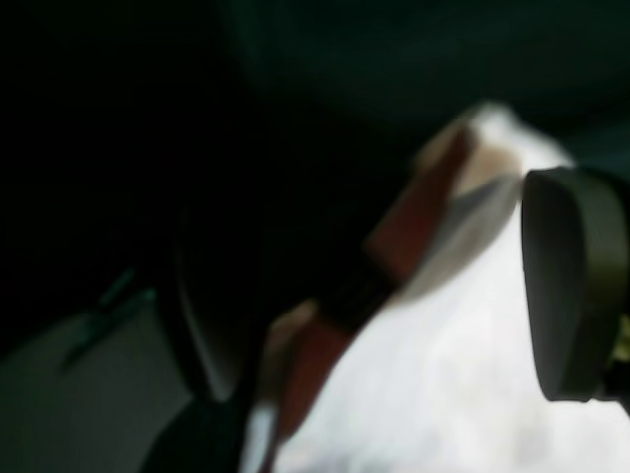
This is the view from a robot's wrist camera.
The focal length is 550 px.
distance camera the point at (426, 437) Answer: Close to 168 millimeters.
distance camera the point at (420, 463) Answer: Close to 168 millimeters.
distance camera the point at (594, 103) Answer: Close to 166 millimeters.
distance camera the point at (302, 361) Answer: Close to 166 millimeters.
distance camera the point at (476, 67) Answer: Close to 167 millimeters.
distance camera the point at (456, 133) Answer: Close to 166 millimeters.
Now find how far the point at (456, 133) is from the point at (302, 361). Answer: approx 84 millimeters
What is the distance between the camera and the point at (193, 13)? Answer: Close to 167 millimeters.
